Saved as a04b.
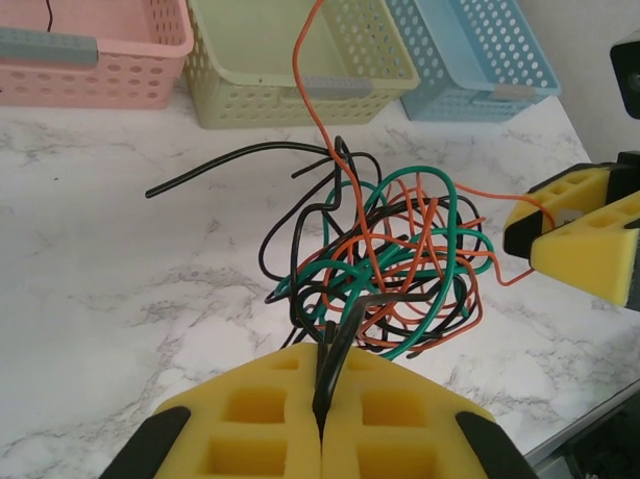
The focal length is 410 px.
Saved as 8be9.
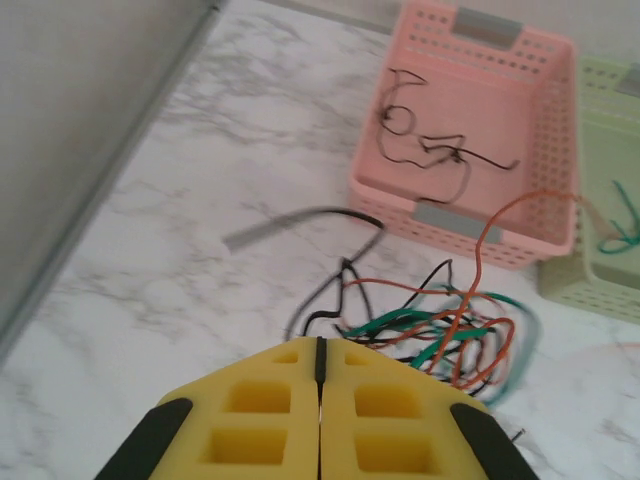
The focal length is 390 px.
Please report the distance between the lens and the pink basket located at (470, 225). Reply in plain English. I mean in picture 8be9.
Seen from the camera, the pink basket located at (470, 225) lies at a depth of 13.5 inches.
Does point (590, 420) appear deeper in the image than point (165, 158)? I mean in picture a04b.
yes
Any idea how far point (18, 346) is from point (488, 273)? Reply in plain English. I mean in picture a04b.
Point (18, 346) and point (488, 273) are 17.1 inches apart.
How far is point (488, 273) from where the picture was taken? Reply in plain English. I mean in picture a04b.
The distance between the lens and point (488, 273) is 18.1 inches.
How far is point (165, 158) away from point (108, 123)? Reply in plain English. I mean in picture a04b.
A straight line from point (165, 158) to point (108, 123) would be 2.0 inches long.
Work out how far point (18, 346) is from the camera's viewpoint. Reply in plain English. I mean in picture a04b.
The depth of point (18, 346) is 9.9 inches.
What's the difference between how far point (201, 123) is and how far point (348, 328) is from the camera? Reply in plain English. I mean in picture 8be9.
Compared with point (348, 328), point (201, 123) is farther from the lens by 3.5 inches.
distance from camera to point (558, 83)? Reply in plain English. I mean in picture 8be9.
The z-distance from the camera to point (558, 83) is 18.0 inches.
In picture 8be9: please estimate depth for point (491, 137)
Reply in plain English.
The depth at point (491, 137) is 19.1 inches.
